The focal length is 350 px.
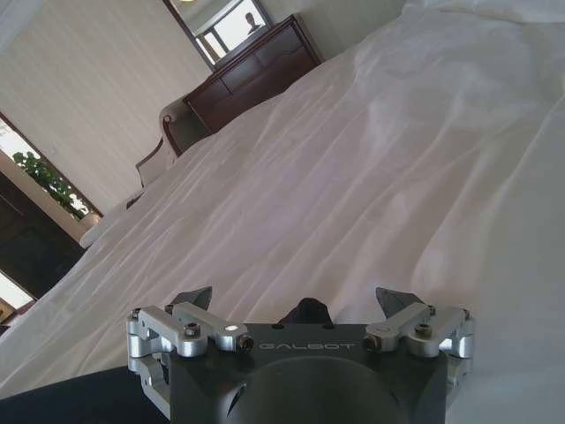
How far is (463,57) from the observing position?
45.0 centimetres

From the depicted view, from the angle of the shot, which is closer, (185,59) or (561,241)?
(561,241)

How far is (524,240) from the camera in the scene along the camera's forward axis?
18.1 centimetres

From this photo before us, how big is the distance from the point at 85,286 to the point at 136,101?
10.968 feet

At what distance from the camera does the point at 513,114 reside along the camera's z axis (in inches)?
11.57

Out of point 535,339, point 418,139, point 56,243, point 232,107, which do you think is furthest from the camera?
point 56,243

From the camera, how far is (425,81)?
18.15 inches

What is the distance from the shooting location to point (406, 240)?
0.25 meters

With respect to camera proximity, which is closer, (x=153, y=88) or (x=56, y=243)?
(x=153, y=88)

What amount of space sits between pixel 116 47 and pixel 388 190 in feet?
12.41

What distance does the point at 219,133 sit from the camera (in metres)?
1.33

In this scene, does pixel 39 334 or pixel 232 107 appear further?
pixel 232 107

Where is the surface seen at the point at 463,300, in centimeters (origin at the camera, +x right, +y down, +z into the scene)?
(9.8, 4.5, 18.0)

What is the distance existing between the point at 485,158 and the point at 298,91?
86.0 cm

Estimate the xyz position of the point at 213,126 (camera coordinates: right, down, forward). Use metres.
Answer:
(-0.582, -0.792, 3.105)

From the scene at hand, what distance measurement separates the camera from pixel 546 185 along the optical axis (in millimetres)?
198

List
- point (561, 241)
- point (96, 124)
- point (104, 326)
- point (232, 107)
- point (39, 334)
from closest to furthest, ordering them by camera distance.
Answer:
point (561, 241) → point (104, 326) → point (39, 334) → point (232, 107) → point (96, 124)

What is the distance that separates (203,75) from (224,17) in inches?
22.29

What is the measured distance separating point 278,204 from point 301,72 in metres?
2.57

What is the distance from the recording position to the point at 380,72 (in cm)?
61.6

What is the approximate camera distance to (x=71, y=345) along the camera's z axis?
1.553 feet

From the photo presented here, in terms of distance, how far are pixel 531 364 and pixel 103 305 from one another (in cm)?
55.7

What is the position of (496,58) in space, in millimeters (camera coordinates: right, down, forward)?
(256, -183, 401)
